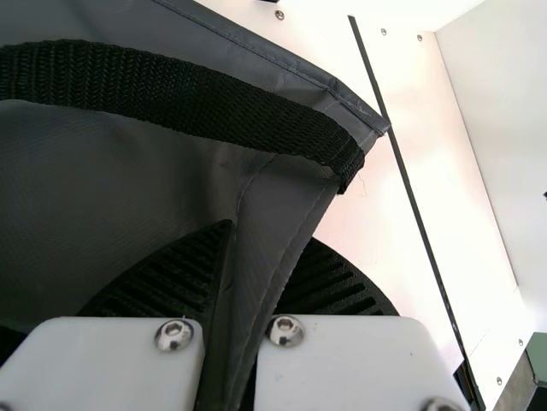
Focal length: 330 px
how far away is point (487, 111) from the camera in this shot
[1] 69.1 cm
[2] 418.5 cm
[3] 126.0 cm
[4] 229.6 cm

[1]

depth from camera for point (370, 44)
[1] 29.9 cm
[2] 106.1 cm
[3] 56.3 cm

[3]

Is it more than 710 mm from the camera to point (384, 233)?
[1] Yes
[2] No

[2]

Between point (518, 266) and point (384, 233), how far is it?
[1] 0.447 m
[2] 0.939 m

[1]

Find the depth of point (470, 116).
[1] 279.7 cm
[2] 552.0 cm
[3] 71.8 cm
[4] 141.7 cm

[3]

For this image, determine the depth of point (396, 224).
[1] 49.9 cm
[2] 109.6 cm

[1]

